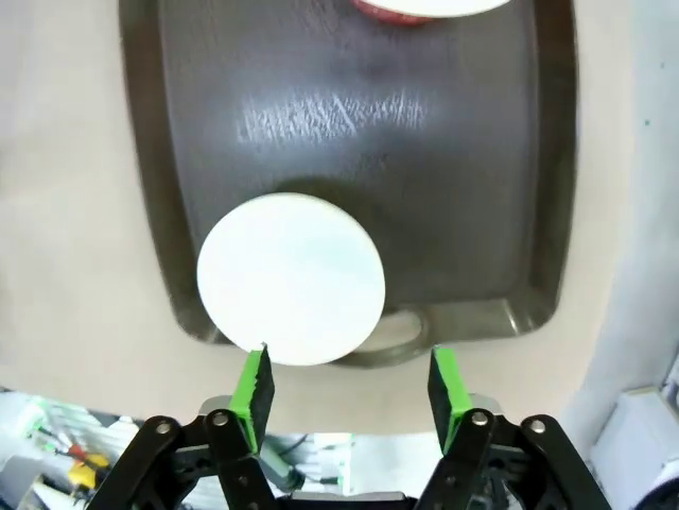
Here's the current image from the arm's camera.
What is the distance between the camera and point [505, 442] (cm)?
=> 9.2 cm from the camera.
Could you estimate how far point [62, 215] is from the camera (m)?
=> 0.271 m, roughly.
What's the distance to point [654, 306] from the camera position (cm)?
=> Estimated at 126.0 cm.
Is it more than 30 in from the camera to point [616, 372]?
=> yes
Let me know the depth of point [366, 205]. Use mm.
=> Looks like 254 mm.
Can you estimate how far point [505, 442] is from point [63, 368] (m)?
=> approx 0.458 m
